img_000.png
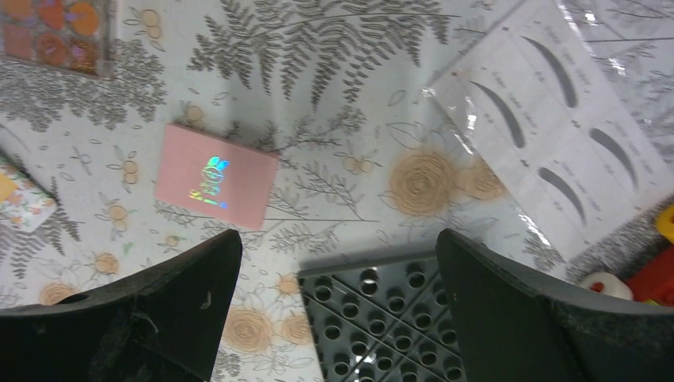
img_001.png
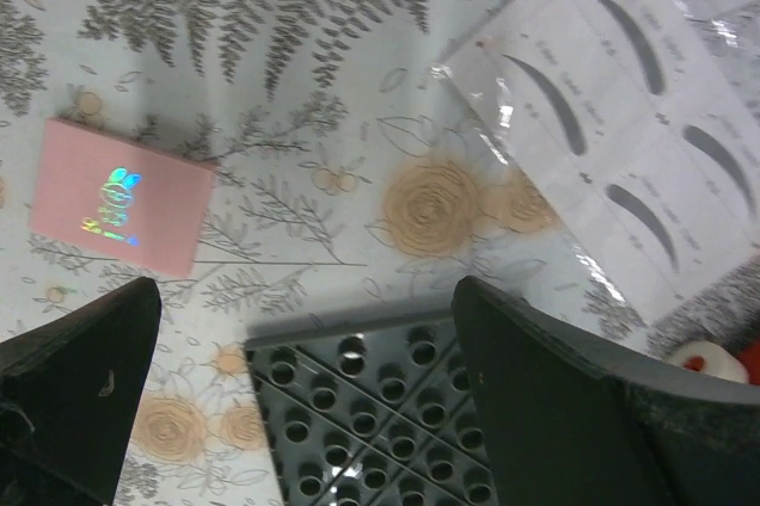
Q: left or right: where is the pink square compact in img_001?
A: left
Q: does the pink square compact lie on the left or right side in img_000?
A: left
